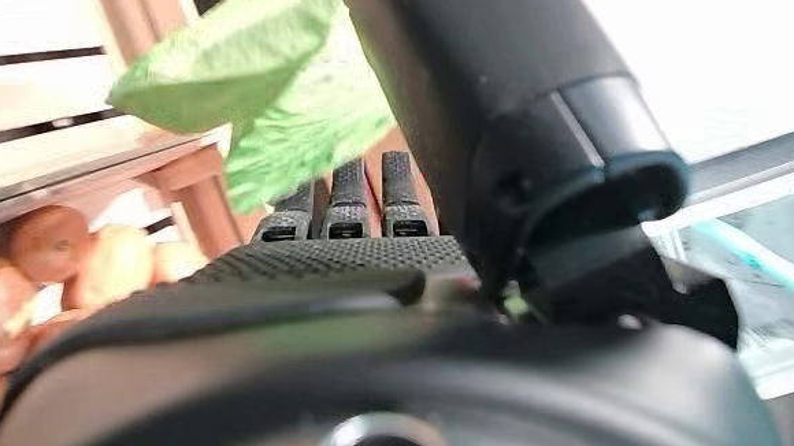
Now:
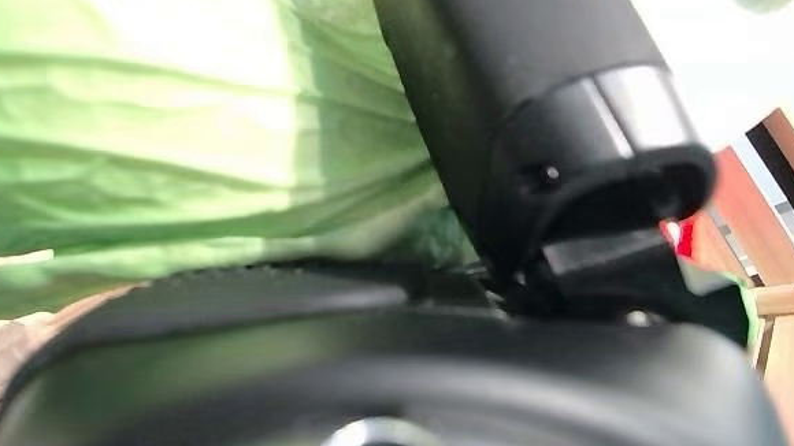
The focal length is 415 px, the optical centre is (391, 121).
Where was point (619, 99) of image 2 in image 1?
moved
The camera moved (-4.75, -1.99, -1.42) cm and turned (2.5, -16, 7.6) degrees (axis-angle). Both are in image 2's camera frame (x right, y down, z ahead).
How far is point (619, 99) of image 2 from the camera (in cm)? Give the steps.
Match in image 1: it moved, so can't triangulate
Depth by eye: about 5.2 cm
